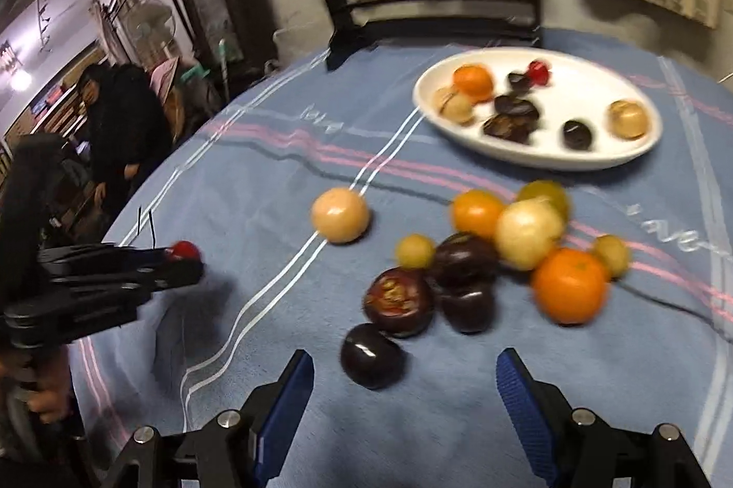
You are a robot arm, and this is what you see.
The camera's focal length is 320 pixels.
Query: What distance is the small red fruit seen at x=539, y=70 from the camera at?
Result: 29.5 cm
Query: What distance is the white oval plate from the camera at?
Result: 29.2 cm
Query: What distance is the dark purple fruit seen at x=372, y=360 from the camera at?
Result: 15.9 cm
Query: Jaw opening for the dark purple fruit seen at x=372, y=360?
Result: 3.6 cm
